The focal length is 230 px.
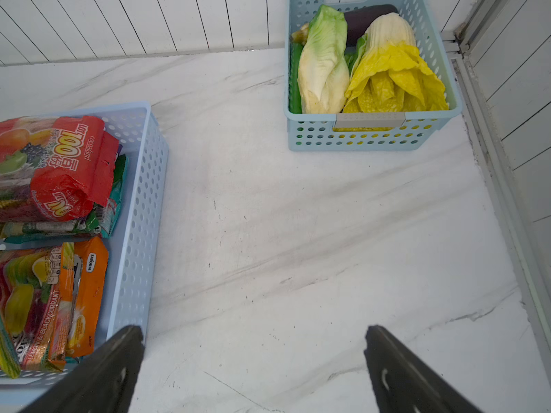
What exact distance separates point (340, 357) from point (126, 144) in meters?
0.43

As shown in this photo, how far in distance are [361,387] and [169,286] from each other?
25.6cm

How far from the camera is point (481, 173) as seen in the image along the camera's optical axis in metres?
0.36

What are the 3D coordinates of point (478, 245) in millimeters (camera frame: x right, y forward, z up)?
(256, 323, -46)

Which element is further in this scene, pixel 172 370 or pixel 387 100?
pixel 387 100

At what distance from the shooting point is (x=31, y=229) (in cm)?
29.5

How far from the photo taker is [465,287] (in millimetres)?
304

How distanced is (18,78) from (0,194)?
18.07 inches

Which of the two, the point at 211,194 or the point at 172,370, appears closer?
the point at 172,370

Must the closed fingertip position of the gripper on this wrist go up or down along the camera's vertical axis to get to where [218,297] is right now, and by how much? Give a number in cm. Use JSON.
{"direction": "down", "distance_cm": 6.1}

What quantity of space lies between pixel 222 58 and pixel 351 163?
0.33 meters

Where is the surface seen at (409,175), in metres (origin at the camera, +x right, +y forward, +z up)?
(0.194, 0.361, 0.043)

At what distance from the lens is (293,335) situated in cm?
28.2

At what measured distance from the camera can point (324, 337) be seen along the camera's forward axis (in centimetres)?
28.2

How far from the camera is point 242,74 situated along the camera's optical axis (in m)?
0.45

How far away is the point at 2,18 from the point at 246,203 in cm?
68.4

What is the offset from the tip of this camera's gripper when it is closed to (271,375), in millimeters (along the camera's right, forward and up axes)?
(3, 172, -131)

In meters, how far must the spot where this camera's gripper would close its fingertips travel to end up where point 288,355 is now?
0.21

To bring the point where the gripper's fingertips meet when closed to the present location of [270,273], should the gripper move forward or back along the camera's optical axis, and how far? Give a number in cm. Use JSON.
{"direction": "forward", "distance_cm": 21.4}

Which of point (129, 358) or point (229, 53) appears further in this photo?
point (229, 53)

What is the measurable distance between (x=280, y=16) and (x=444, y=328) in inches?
21.49

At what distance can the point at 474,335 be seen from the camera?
0.28 meters

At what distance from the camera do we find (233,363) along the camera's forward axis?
0.27 metres

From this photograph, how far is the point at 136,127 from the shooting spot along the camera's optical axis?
0.35 meters

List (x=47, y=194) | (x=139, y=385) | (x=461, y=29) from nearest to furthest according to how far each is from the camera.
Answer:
1. (x=47, y=194)
2. (x=139, y=385)
3. (x=461, y=29)

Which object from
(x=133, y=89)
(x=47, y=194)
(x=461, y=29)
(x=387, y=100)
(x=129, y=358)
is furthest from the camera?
(x=461, y=29)

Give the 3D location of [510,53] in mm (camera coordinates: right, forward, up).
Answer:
(379, 418, 232)
